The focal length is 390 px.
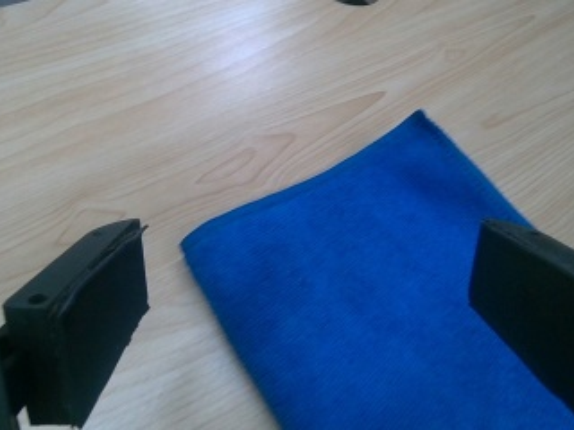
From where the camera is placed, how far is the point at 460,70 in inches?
10.62

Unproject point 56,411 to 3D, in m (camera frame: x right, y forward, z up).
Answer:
(-0.040, 0.064, -0.034)

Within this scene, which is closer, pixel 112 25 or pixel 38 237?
pixel 38 237

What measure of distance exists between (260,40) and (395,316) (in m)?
0.196

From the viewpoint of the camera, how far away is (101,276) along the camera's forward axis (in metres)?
0.073

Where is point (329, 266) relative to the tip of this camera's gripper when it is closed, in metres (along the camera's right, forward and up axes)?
(0.015, 0.060, -0.015)

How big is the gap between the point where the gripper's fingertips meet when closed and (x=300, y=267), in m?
0.060

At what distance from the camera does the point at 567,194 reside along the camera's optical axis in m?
0.223

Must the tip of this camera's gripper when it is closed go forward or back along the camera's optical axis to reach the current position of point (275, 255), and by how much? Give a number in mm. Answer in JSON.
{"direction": "forward", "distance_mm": 59}

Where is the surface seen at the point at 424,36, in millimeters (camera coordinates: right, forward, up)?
(99, 286, 129)

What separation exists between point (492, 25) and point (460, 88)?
0.297 ft

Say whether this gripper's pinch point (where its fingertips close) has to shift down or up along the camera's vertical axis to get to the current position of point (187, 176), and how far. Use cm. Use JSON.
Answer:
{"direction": "up", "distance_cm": 2.7}

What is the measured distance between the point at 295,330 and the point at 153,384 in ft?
0.189

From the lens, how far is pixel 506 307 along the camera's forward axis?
8.7 cm

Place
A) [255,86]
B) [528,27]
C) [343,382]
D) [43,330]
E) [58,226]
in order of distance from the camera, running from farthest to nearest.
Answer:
1. [528,27]
2. [255,86]
3. [58,226]
4. [343,382]
5. [43,330]

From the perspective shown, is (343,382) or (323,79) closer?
(343,382)

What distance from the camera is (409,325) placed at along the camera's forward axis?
0.165 meters

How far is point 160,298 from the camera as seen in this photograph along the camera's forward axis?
0.160m

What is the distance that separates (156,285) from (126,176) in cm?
6.1

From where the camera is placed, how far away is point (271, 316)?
15.9 centimetres

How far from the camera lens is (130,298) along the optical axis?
0.086 metres

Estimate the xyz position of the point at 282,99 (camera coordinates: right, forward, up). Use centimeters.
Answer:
(-0.3, 23.2, 6.9)

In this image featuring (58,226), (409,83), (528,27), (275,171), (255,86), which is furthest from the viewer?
(528,27)

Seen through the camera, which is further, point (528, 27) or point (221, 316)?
point (528, 27)

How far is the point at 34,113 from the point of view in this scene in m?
0.201

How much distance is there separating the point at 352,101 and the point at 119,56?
5.75 inches

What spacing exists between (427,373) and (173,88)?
196mm
